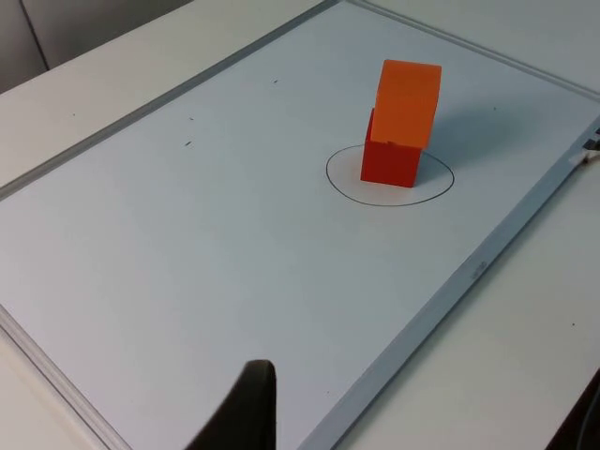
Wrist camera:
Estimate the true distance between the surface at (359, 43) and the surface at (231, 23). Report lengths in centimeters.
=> The vector from the surface at (359, 43) to the surface at (231, 23) has a length of 17.8 centimeters.
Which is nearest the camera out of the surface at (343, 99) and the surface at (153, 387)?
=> Between the surface at (343, 99) and the surface at (153, 387), the one closer to the camera is the surface at (153, 387).
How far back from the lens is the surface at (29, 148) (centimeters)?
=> The distance from the camera to the surface at (29, 148) comes out to 59.9 centimeters.
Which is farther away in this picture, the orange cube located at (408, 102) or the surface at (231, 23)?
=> Of the orange cube located at (408, 102) and the surface at (231, 23), the more distant from the viewpoint is the surface at (231, 23).
